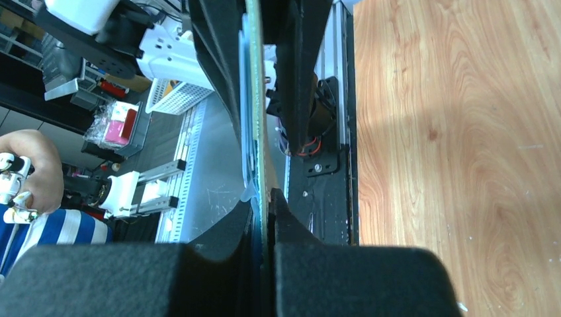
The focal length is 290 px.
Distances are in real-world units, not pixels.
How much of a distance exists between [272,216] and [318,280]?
0.236ft

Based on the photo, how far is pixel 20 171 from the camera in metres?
0.671

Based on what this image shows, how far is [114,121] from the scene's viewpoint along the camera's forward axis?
10.593 feet

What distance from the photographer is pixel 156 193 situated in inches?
34.52

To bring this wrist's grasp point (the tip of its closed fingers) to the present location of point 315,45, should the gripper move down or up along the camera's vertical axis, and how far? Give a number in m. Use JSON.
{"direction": "up", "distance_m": 0.074}

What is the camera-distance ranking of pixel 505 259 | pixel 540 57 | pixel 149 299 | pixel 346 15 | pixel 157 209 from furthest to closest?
1. pixel 157 209
2. pixel 346 15
3. pixel 540 57
4. pixel 505 259
5. pixel 149 299

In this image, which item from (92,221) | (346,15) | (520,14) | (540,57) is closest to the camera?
(540,57)

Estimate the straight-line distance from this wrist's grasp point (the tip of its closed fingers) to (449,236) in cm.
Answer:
29.7

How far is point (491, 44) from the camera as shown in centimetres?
38.7

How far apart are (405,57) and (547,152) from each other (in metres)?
0.243

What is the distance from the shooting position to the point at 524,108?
0.337 metres

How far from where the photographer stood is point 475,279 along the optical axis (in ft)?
1.019

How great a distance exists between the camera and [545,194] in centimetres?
29.8

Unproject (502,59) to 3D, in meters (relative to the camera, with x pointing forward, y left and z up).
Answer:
(0.372, -0.297, 0.129)

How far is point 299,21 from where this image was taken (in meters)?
0.132

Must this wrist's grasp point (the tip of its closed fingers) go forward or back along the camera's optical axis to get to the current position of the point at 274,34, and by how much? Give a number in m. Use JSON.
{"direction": "forward", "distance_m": 0.022}

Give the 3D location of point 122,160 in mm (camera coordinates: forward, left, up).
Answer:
(3677, 2015, -53)

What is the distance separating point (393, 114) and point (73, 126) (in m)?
4.263

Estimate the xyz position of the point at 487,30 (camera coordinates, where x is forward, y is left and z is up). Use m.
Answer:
(0.398, -0.296, 0.179)

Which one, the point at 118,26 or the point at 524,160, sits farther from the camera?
the point at 118,26

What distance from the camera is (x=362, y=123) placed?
0.481 m

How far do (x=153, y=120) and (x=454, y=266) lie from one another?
141.98 inches

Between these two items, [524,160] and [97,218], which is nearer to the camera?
[524,160]

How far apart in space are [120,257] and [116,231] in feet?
3.917

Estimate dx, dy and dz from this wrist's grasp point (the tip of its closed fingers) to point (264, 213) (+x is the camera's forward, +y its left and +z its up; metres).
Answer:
(-0.049, -0.001, -0.001)

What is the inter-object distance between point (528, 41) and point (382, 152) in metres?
0.226

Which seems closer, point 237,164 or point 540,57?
point 540,57
